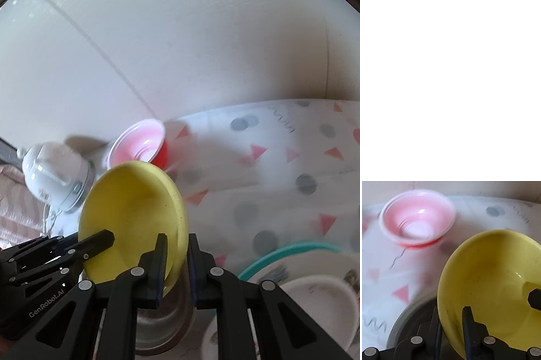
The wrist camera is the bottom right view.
The steel bowl at column 413, row 320 has a depth from the camera of 149 millimetres.
Of the yellow bowl at column 499, row 286 and the pink bowl at column 418, row 223, the camera is closer to the yellow bowl.
When the spot at column 474, row 212 and the spot at column 519, row 261 are compared by camera distance, the farther is the spot at column 474, row 212.
The pink bowl at column 418, row 223 and the steel bowl at column 413, row 320 sit about 186 millimetres from each other.
Of the spot at column 383, row 191 and the spot at column 471, row 271, the shallower in depth is the spot at column 471, row 271.
